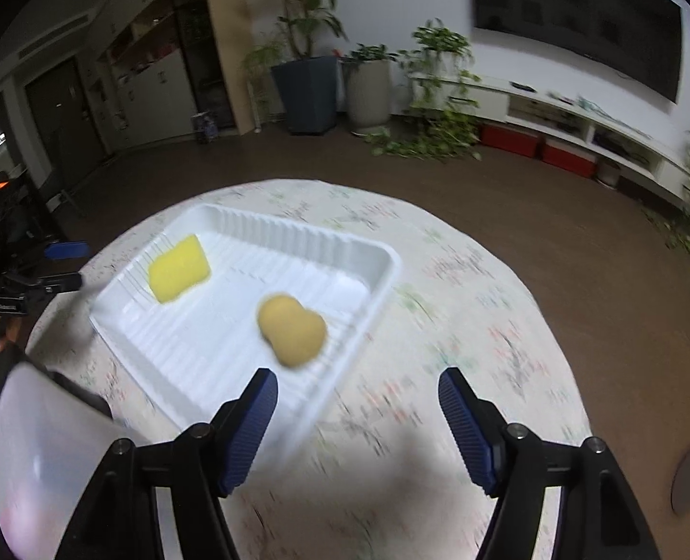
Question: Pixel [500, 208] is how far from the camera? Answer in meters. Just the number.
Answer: 1.061

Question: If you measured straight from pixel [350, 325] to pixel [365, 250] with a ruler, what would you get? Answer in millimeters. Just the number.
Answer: 64

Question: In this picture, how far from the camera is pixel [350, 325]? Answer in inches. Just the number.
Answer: 8.7

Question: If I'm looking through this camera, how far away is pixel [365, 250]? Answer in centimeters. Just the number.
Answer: 24.2

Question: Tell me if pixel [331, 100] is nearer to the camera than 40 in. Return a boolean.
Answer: False

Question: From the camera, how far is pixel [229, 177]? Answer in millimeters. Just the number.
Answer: 1565

